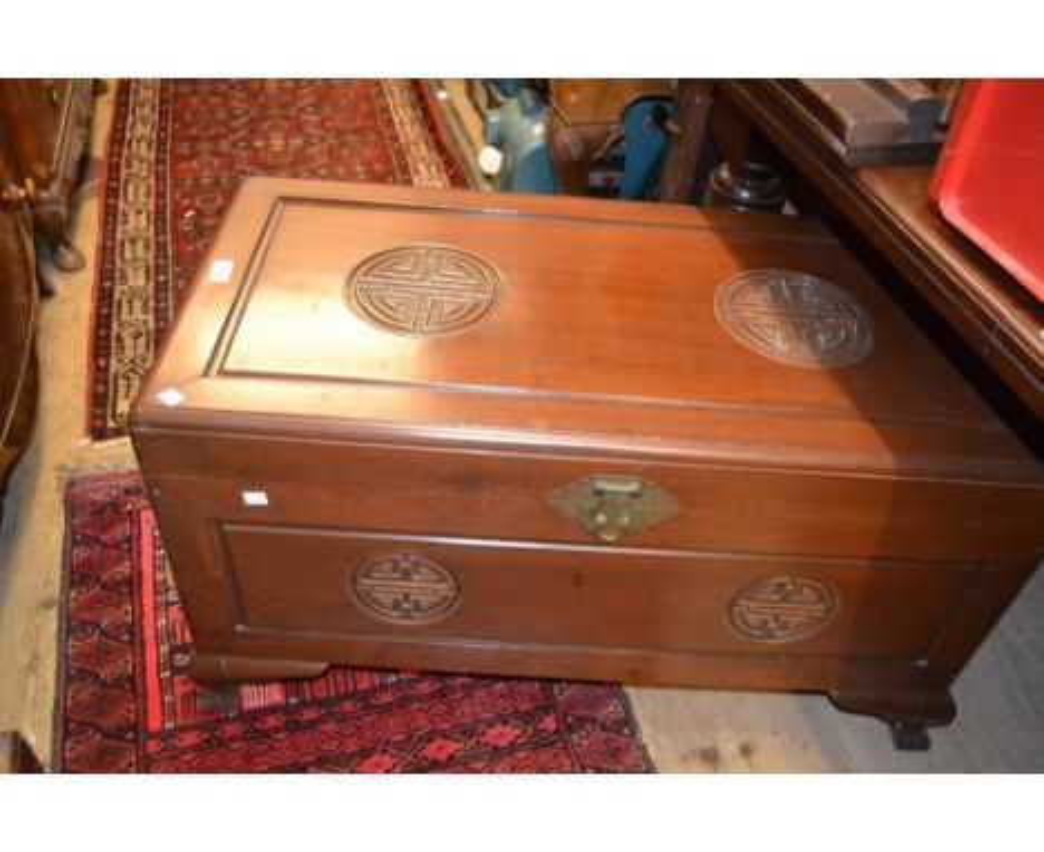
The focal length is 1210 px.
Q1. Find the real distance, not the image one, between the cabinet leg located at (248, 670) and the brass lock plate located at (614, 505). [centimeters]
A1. 49.5 cm

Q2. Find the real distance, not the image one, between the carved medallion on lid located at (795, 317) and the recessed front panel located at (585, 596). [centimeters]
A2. 37.5 cm

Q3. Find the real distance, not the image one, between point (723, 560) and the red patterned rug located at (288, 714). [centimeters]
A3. 56.3 cm

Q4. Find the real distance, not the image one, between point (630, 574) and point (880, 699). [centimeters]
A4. 35.8 cm

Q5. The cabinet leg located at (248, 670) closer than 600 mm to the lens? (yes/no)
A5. no

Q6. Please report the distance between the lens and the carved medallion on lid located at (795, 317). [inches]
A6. 51.2 in

